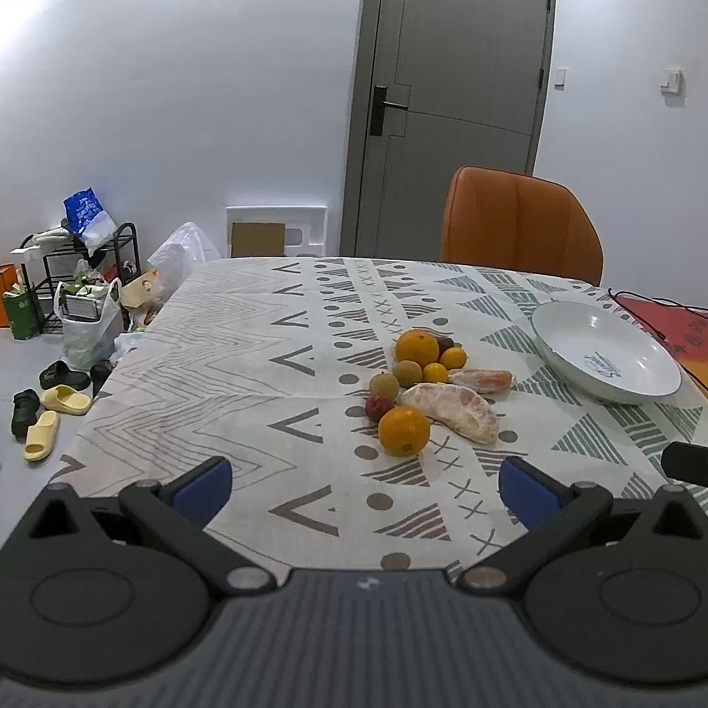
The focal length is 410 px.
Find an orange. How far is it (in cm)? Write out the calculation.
Location: (403, 428)
Edge pixels: (378, 431), (429, 431)
Span in the image = 429 − 378 = 51 px
Physical span ≈ 3.9 cm
Distance = focal length × physical span ÷ span in the image = 410 × 3.9 ÷ 51 = 31.4 cm
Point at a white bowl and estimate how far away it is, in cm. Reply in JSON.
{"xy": [588, 345], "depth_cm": 47.9}
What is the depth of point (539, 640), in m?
0.04
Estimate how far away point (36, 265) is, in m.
1.51
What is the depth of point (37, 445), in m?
1.06
